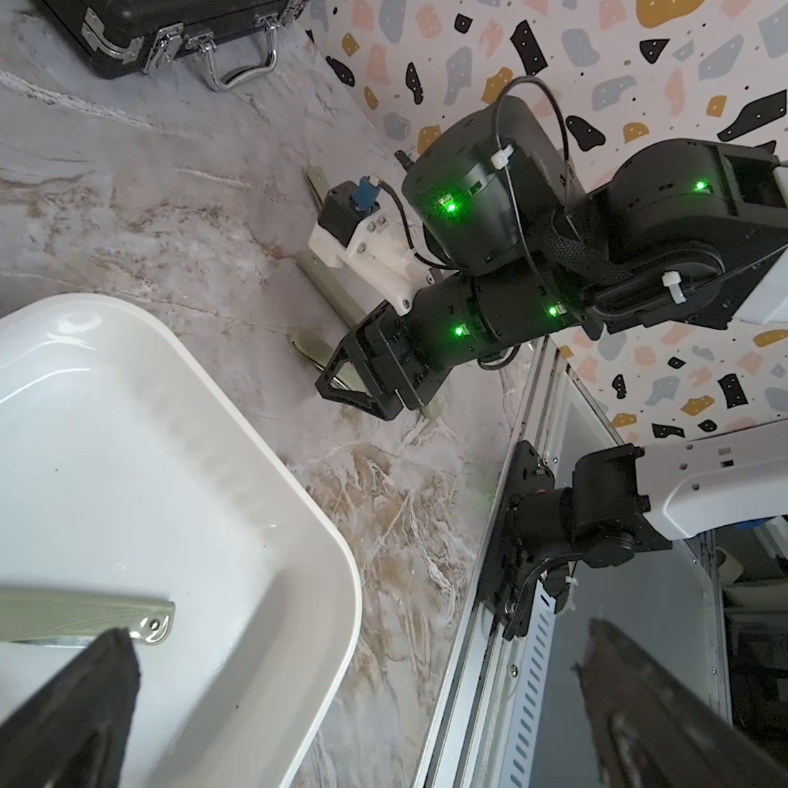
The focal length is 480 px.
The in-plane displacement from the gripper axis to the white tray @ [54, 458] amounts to 17 cm to the left and 7 cm down.
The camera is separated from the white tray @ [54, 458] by 27 cm.
